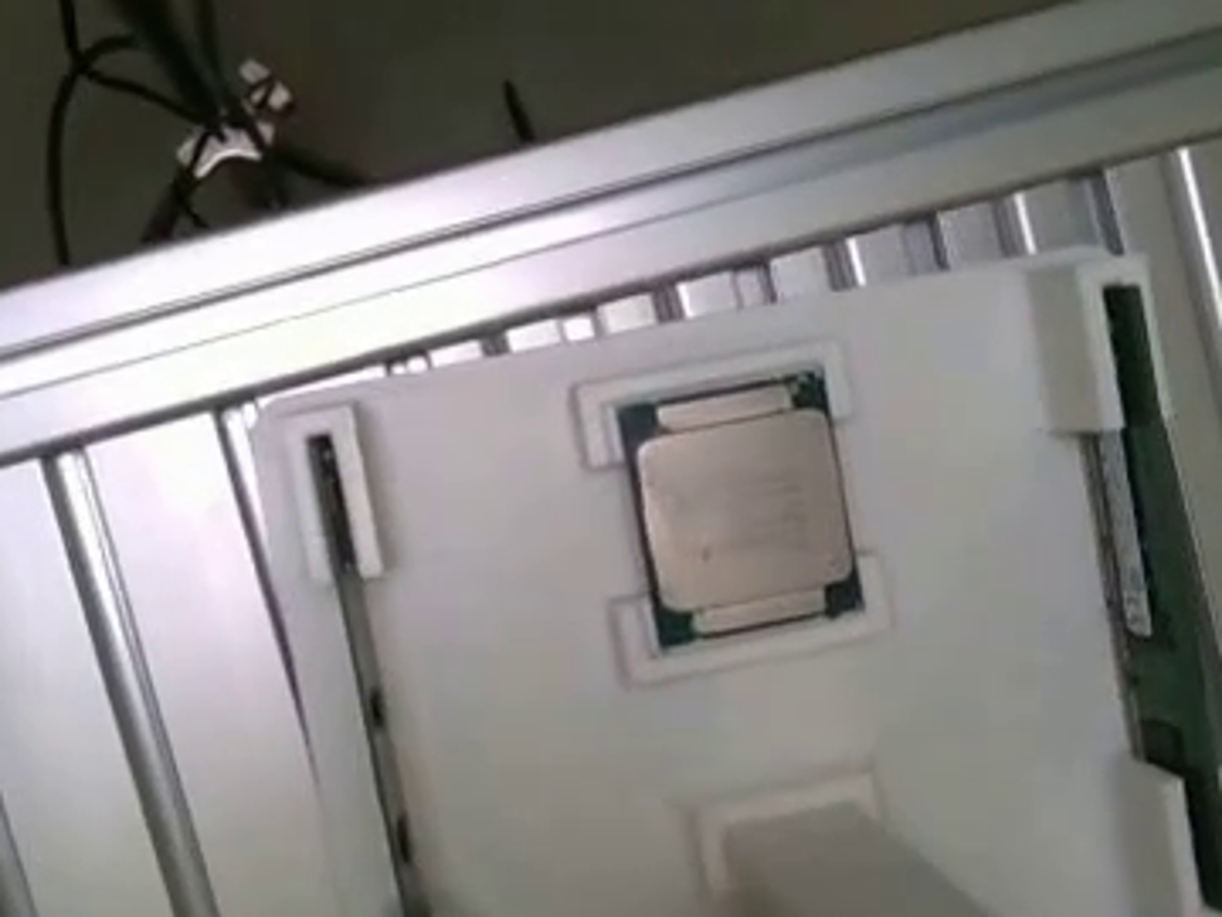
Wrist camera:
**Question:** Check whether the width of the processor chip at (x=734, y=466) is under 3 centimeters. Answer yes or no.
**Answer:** no

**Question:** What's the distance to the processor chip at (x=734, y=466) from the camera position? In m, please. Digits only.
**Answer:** 0.280

